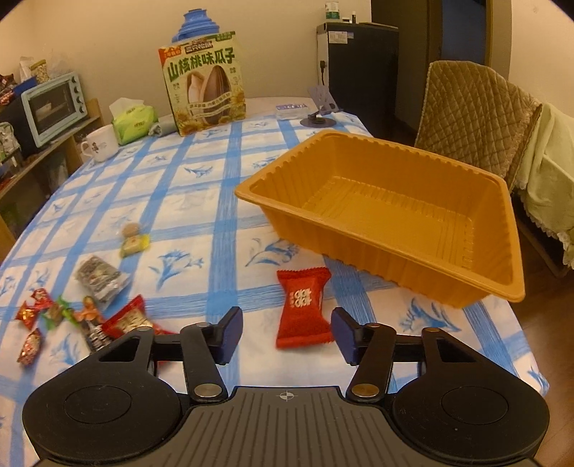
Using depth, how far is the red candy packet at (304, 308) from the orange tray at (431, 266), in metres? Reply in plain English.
The vector from the red candy packet at (304, 308) to the orange tray at (431, 266) has a length of 0.099 m.

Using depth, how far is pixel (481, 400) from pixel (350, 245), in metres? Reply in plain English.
The vector from pixel (481, 400) to pixel (350, 245) has a length of 0.188 m.

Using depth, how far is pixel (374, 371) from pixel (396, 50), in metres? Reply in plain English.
The vector from pixel (374, 371) to pixel (396, 50) has a length of 1.154 m.

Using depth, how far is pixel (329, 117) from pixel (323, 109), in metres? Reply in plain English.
The vector from pixel (329, 117) to pixel (323, 109) has a length of 0.079 m.

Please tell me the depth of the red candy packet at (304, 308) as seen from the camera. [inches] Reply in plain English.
The red candy packet at (304, 308) is at a depth of 7.9 in.

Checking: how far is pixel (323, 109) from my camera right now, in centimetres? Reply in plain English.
Looking through the camera, pixel (323, 109) is about 54.2 cm away.

